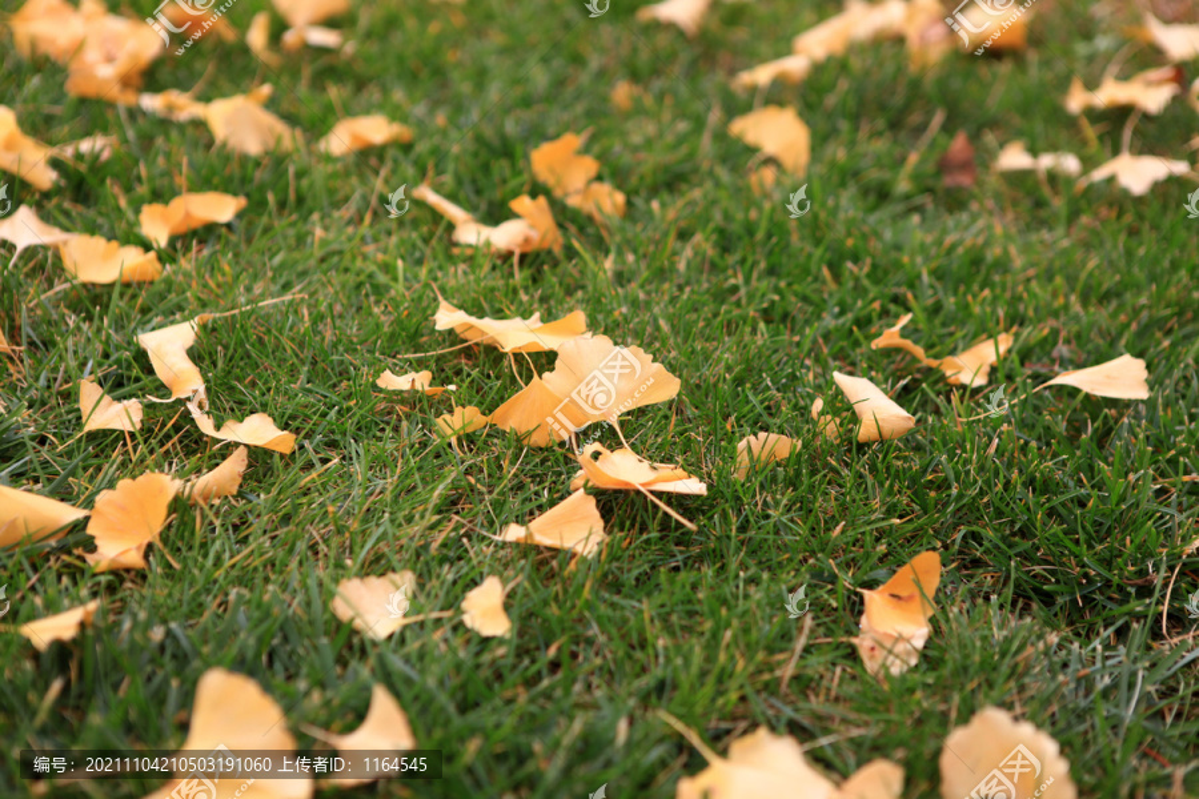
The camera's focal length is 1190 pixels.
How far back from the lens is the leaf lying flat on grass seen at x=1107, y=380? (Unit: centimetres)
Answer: Approximately 51.1 cm.
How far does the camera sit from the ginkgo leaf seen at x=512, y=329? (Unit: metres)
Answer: I'd estimate 0.488 m.
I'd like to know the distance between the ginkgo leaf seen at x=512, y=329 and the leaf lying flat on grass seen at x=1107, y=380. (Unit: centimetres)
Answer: It's about 25.7 cm.
